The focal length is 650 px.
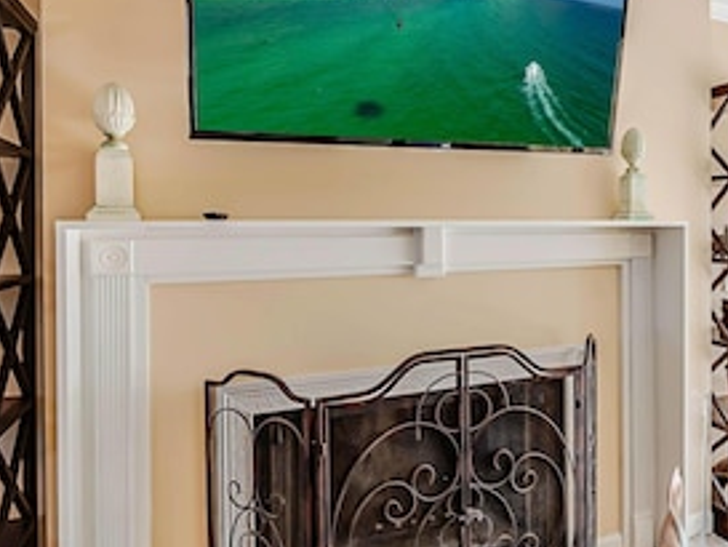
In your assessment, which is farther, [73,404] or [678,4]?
[678,4]

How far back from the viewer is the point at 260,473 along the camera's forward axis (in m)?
2.00

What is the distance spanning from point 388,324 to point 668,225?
107 centimetres

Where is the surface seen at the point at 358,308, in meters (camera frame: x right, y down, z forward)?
(0.01, 0.10, 2.06)

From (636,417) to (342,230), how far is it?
1.34 metres

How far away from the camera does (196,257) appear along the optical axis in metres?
1.91

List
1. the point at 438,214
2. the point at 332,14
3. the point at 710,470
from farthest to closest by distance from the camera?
the point at 710,470, the point at 438,214, the point at 332,14

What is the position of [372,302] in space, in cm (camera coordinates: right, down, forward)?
(5, 8, 207)

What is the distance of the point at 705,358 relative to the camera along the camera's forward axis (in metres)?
2.48

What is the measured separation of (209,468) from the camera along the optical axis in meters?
1.93

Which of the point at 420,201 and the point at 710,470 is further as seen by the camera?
the point at 710,470

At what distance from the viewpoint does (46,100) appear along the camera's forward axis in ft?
6.00

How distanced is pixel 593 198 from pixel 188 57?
142cm

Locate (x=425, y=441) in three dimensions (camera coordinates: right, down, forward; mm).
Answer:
(228, 537, 2150)

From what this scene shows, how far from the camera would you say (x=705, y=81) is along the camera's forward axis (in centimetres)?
239

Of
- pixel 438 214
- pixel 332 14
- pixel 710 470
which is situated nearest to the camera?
pixel 332 14

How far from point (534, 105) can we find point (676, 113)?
77cm

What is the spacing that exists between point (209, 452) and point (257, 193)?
72cm

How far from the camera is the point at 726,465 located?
102 inches

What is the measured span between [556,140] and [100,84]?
1.34 meters

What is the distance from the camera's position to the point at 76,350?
1.81m

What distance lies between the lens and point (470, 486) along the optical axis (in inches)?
71.2

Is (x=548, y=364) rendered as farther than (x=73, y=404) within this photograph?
Yes
